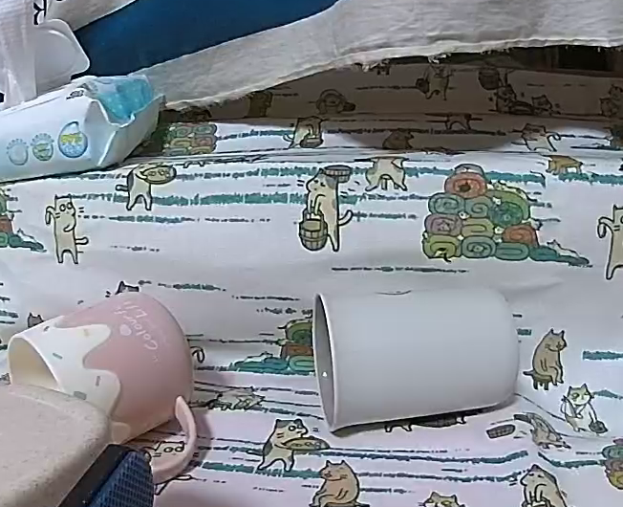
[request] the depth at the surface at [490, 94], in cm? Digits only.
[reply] 49.6
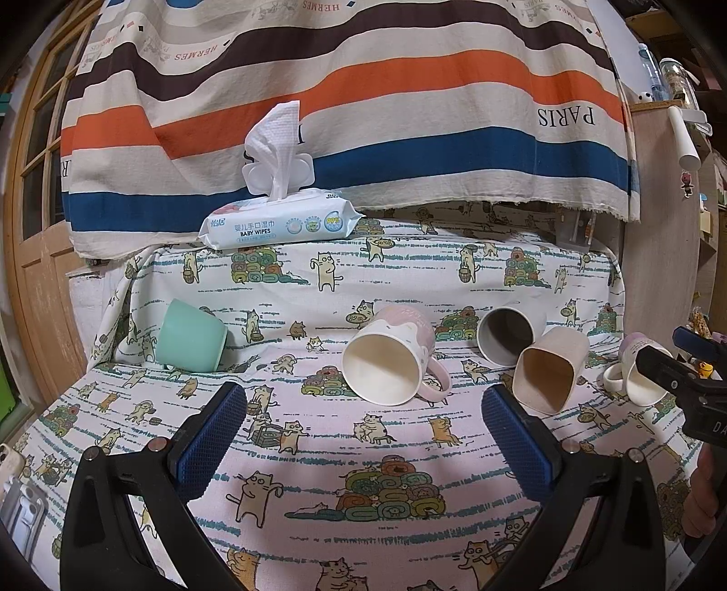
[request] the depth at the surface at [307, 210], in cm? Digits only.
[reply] 33.3
